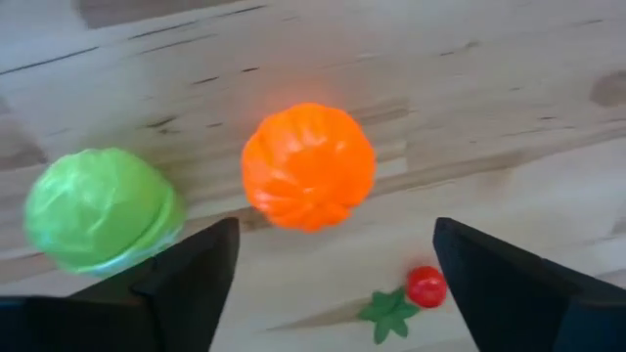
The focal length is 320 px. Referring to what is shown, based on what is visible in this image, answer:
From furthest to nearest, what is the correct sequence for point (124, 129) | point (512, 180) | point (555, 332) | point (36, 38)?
1. point (512, 180)
2. point (124, 129)
3. point (36, 38)
4. point (555, 332)

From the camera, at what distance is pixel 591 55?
14.0cm

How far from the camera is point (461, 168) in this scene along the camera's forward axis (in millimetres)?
164

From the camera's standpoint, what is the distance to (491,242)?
86 millimetres

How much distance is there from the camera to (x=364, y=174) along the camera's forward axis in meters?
0.118

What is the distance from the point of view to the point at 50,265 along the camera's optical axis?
0.518 feet

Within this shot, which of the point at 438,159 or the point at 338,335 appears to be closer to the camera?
the point at 438,159

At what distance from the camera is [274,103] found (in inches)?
5.12

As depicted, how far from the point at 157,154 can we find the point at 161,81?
0.104 feet

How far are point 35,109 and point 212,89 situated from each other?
0.066 m

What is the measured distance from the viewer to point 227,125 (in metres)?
0.132

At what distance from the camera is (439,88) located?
5.42 inches

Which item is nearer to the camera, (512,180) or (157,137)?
(157,137)

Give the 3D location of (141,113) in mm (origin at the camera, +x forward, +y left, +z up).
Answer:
(124, 69, 26)

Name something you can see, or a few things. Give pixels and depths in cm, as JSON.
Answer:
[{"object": "orange pumpkin", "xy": [308, 166], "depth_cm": 10.8}, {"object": "table", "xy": [509, 117], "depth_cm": 15.2}]

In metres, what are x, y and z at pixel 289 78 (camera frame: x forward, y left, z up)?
(0.126, 0.011, 0.040)

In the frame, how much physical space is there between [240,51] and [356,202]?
0.071 m

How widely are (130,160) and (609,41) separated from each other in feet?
0.674
